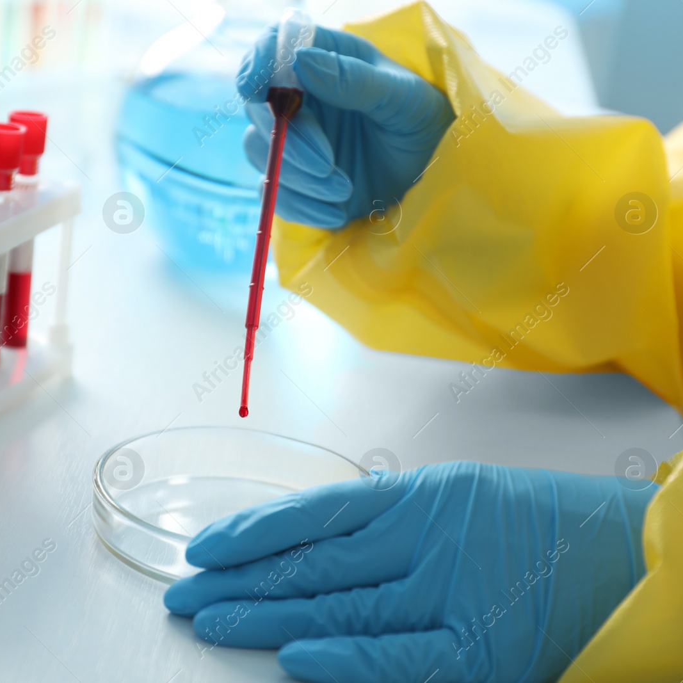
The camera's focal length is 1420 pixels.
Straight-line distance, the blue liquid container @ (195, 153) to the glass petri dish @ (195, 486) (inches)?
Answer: 7.4 inches
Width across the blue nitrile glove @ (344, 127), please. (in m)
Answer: 0.086 meters
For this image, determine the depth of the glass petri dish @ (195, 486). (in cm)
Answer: 49.4 centimeters
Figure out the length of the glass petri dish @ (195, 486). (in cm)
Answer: 9.1 centimeters
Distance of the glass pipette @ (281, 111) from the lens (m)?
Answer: 0.516 meters
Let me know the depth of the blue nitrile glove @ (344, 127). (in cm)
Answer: 61.0 centimeters
